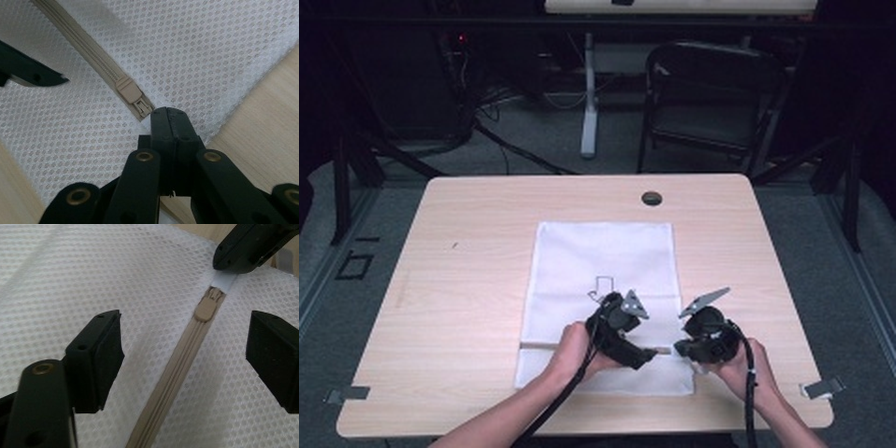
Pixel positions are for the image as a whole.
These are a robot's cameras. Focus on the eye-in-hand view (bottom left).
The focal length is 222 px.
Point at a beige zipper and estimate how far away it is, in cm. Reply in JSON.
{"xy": [173, 376], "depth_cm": 13.2}
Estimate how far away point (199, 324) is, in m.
0.145
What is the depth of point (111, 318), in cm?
9.1
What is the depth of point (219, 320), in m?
0.148
